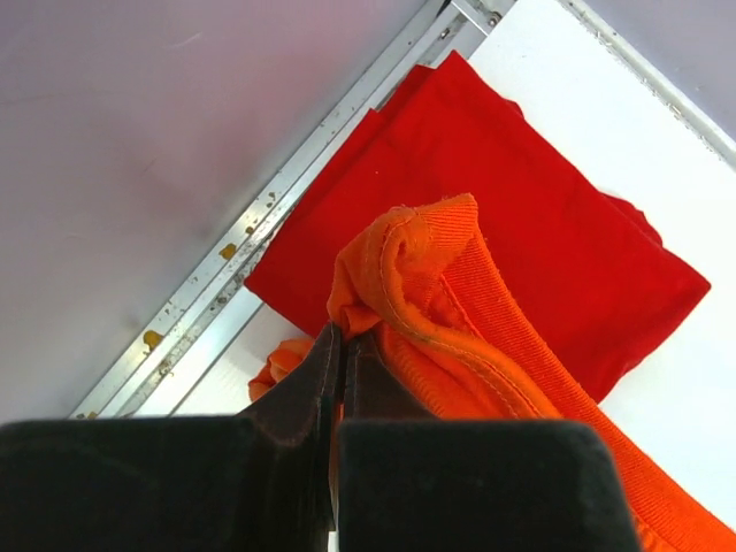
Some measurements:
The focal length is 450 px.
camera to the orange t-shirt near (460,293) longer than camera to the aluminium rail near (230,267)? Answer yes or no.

no

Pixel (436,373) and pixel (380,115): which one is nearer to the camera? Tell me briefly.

Out of pixel (436,373) and pixel (380,115), closest to the camera is pixel (436,373).

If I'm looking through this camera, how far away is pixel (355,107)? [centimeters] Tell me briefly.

The distance between the lens and pixel (355,107) is 37.1 centimeters.

